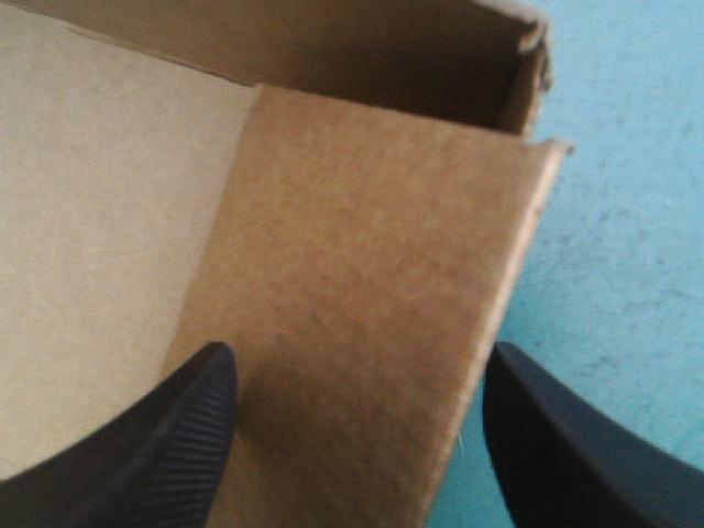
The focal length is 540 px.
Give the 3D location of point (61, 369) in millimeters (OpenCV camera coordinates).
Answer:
(-112, 50, 212)

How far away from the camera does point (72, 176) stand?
0.682 feet

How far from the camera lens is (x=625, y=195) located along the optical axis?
0.181 metres

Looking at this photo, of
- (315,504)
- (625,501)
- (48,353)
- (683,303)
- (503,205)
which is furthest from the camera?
(48,353)

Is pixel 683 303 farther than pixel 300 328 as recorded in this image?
Yes

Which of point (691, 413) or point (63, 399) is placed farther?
point (63, 399)

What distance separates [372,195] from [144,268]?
12.8 centimetres

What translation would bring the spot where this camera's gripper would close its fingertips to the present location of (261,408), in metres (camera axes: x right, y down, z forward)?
(-0.022, 0.007, 0.004)

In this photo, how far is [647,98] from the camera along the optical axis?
0.584 ft

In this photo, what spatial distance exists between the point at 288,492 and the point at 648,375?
0.429 ft

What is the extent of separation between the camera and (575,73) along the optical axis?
0.181m

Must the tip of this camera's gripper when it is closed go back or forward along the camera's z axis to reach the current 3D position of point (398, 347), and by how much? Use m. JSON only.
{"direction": "back", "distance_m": 0.024}

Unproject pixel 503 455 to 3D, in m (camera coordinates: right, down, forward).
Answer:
(0.030, 0.043, 0.108)

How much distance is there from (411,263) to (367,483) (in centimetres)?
4.1

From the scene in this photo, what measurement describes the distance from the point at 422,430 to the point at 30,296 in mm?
181

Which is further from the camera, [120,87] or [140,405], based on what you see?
[120,87]

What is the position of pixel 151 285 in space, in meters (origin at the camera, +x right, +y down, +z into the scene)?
(-0.075, 0.018, 0.205)

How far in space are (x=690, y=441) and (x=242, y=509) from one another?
0.485 feet

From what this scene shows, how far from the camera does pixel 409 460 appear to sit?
0.093 metres

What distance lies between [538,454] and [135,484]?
0.205 ft

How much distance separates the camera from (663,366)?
0.596ft

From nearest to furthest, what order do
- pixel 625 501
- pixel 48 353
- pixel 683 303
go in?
1. pixel 625 501
2. pixel 683 303
3. pixel 48 353

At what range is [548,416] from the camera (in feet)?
0.288

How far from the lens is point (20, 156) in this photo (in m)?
0.211

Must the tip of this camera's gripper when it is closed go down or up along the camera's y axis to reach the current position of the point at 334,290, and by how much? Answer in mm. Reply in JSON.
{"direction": "up", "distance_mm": 21}

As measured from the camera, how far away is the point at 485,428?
119 millimetres

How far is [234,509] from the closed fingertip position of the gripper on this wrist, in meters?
0.043
